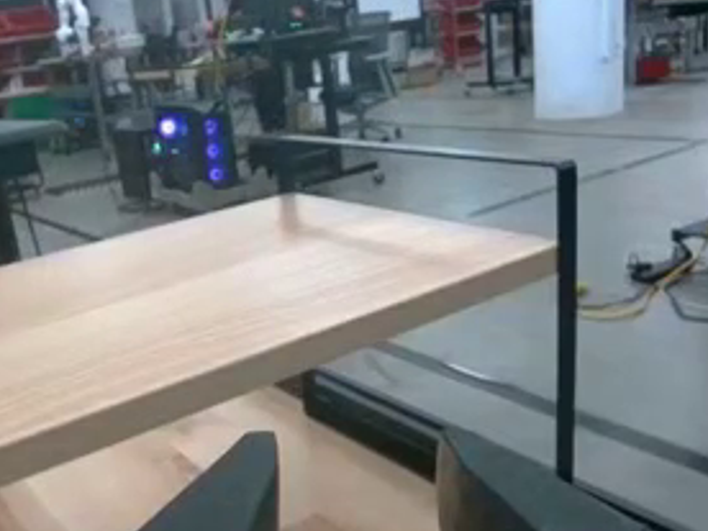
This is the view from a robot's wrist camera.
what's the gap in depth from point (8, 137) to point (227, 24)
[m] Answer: 3.14 metres
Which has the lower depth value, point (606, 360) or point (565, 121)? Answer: Point (606, 360)
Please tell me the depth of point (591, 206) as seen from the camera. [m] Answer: 3.87 metres
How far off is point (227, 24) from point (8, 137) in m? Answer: 3.31 metres
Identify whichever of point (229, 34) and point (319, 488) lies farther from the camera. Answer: Point (229, 34)
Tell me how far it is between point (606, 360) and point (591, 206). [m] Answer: 1.46 metres
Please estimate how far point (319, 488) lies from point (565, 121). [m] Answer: 4.63 metres
